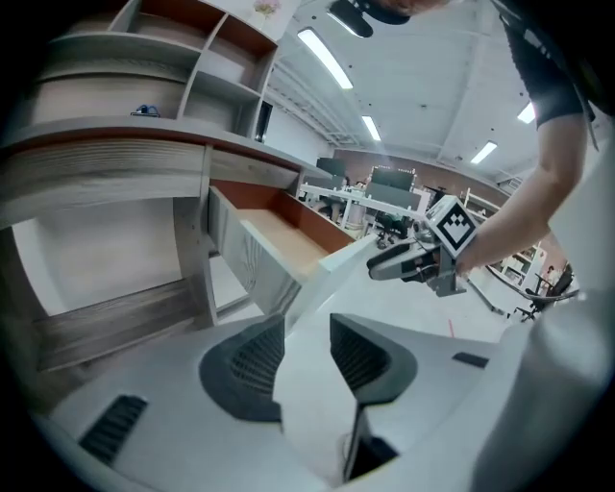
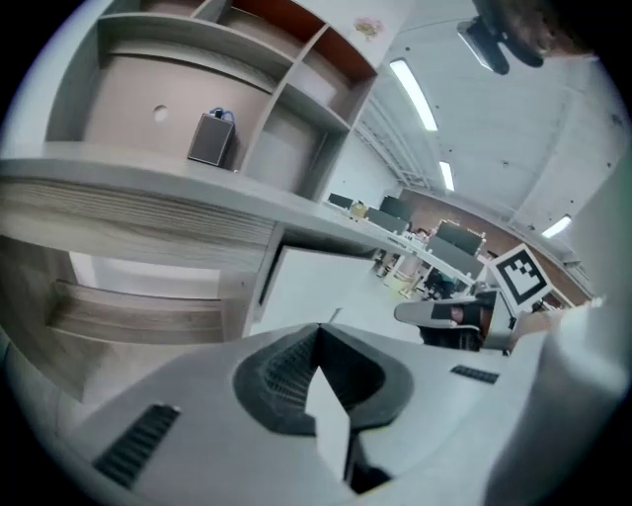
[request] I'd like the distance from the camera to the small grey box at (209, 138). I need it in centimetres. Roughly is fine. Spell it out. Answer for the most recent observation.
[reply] twenty-five centimetres
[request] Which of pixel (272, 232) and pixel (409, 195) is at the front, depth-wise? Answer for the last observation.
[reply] pixel (272, 232)
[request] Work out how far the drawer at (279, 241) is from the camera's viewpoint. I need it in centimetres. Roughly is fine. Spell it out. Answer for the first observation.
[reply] twenty-five centimetres
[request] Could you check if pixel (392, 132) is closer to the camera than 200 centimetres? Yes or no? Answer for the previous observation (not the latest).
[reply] no
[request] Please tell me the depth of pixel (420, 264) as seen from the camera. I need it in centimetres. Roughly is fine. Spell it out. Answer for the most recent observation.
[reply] one hundred ninety-six centimetres
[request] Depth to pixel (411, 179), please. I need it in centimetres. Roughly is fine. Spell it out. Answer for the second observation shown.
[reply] four hundred one centimetres
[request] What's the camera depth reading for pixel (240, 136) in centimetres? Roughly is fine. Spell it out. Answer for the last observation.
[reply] thirty-two centimetres
